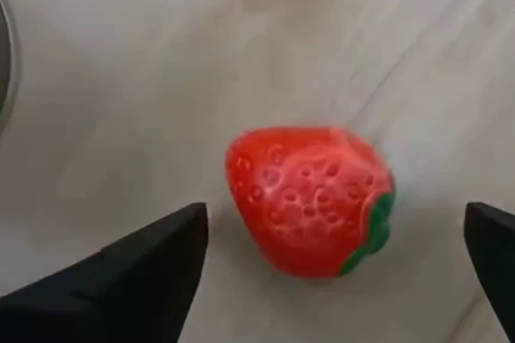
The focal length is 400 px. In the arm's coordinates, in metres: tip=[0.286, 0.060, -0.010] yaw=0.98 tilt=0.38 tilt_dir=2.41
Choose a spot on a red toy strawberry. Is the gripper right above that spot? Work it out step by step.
Red toy strawberry: pixel (309, 204)
Where the gripper would land: (339, 217)
Gap right in the image ~ -0.009 m
Gap up in the image ~ 0.006 m
Image right, in the arm's axes = (cos(yaw), sin(yaw)) = (cos(0.98), sin(0.98)) = (0.557, 0.830)
Image up, in the arm's axes = (-sin(yaw), cos(yaw)) = (-0.830, 0.557)
Move = gap right * image right + gap up * image up = -0.009 * (0.557, 0.830) + 0.006 * (-0.830, 0.557) = (-0.010, -0.004) m
Target = tip + move = (0.286, 0.060) + (-0.010, -0.004) = (0.276, 0.056) m
Length of the move = sqrt((-0.010)**2 + (-0.004)**2) = 0.011 m
Lined up (within 0.02 m)? 0.011 < 0.02, so yes
